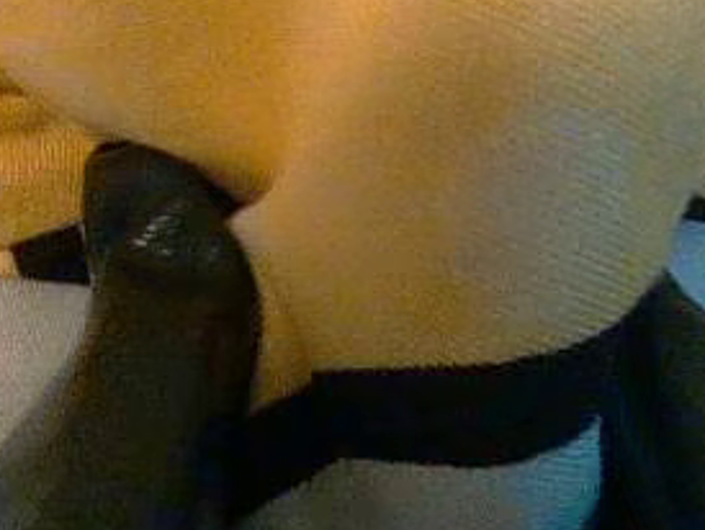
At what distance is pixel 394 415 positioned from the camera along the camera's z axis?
6.9 centimetres

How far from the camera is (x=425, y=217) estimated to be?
2.46 inches

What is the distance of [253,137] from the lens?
0.072 metres

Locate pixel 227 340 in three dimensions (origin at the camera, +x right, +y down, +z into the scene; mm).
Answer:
(-8, 5, 69)

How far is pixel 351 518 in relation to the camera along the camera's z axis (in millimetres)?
73

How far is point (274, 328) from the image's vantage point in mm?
73

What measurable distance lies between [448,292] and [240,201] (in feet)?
0.070

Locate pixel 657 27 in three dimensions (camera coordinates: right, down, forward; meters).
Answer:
(0.017, -0.013, 0.058)

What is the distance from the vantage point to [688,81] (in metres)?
0.061

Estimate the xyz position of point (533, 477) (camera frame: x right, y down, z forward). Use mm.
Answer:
(11, 13, 69)

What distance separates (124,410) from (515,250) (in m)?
0.025

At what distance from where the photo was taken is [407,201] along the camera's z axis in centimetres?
6.2

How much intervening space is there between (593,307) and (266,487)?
2.7cm

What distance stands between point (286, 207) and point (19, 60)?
2.5cm

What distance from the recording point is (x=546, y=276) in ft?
0.207

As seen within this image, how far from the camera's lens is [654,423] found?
0.068m

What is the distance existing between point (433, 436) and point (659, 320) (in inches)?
0.70
